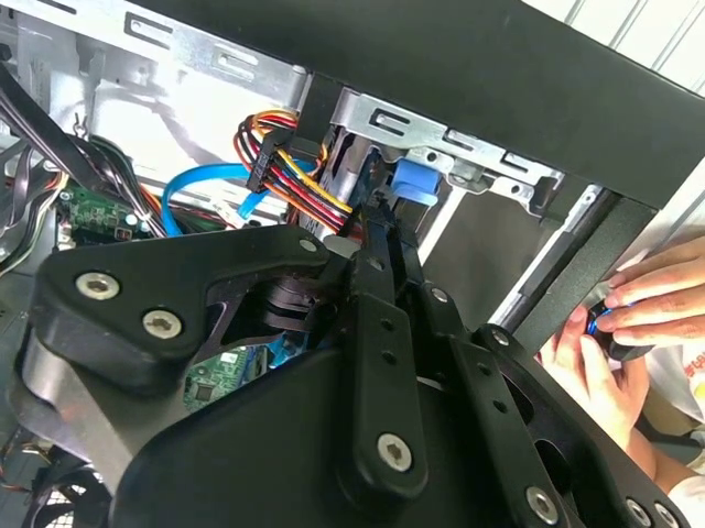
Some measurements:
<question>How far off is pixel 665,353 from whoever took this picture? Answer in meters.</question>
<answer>0.632 meters</answer>
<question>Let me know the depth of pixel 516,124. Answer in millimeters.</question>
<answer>132 millimeters</answer>
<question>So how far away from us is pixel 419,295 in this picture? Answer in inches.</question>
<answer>4.9 inches</answer>
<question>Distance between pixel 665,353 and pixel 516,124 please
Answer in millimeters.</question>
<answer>672 millimeters</answer>
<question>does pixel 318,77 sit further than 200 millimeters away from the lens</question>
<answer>no</answer>
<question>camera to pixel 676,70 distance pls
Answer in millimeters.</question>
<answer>304 millimeters</answer>
